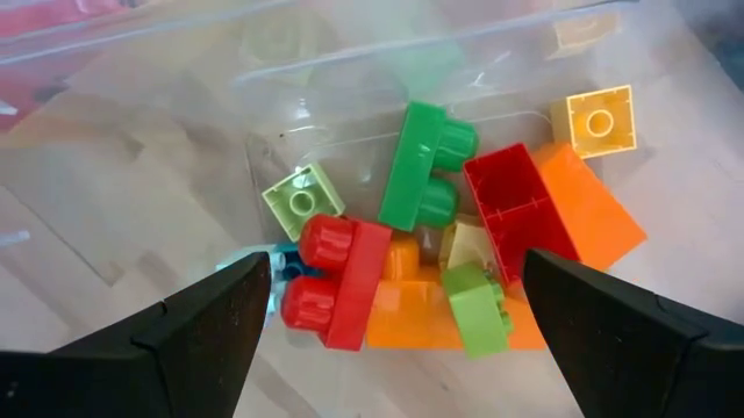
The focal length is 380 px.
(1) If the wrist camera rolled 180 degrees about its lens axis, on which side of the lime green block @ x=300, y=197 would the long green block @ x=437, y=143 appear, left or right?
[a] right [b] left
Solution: [b] left
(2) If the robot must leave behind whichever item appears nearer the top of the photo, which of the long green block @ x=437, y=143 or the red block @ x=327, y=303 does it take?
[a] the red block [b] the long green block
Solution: [a] the red block
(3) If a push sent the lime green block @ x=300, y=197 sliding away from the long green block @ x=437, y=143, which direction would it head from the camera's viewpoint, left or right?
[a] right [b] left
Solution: [b] left
